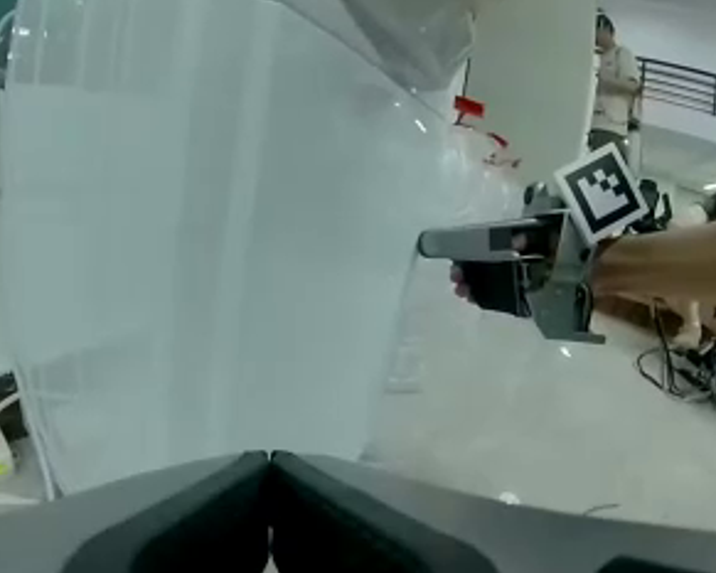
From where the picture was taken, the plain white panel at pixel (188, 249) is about 12 centimeters away.
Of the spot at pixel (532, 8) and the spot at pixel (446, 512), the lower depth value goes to the spot at pixel (446, 512).
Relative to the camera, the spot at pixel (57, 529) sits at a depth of 5 centimeters.
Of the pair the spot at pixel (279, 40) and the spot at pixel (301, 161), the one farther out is the spot at pixel (301, 161).
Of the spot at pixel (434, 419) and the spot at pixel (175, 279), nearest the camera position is the spot at pixel (175, 279).
